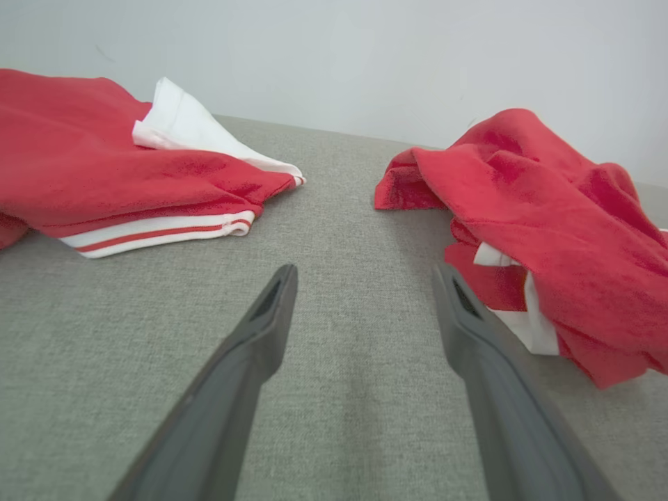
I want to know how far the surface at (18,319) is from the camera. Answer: around 0.152 m
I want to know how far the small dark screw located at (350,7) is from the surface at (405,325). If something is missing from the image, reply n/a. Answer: n/a
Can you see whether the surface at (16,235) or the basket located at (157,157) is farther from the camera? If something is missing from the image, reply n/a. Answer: n/a
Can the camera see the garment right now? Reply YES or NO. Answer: YES
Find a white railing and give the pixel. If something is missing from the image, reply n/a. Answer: n/a
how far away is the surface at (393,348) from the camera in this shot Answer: around 0.165 m
